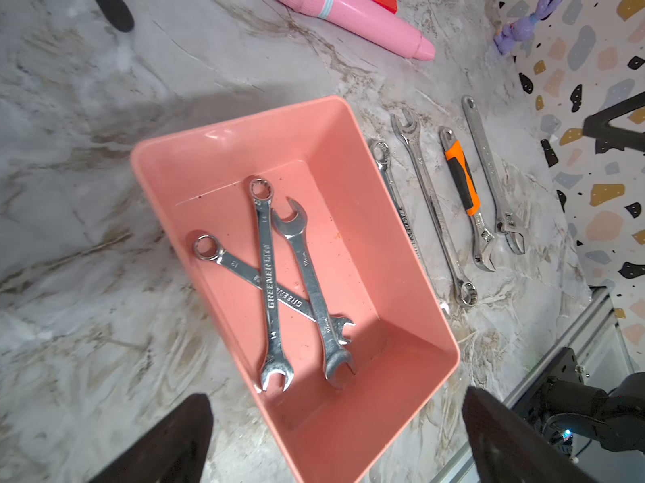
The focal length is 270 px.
Question: Which lies at a shorter distance from the camera: the spot at (463,382) or the spot at (186,59)?
1: the spot at (186,59)
2: the spot at (463,382)
Answer: 1

Question: Which lies at a shorter distance from the camera: the spot at (111,88) or the spot at (43,305)?
1: the spot at (43,305)
2: the spot at (111,88)
Answer: 1

Question: Which lies at a shorter distance from the camera: the spot at (387,92) or the spot at (161,327)?
1: the spot at (387,92)
2: the spot at (161,327)
Answer: 2

Question: Depth to the spot at (179,23), please.
1: 171 mm
2: 253 mm
Answer: 2

Question: The spot at (179,23) and the spot at (161,327): distance?
1: 245 mm
2: 517 mm
Answer: 1

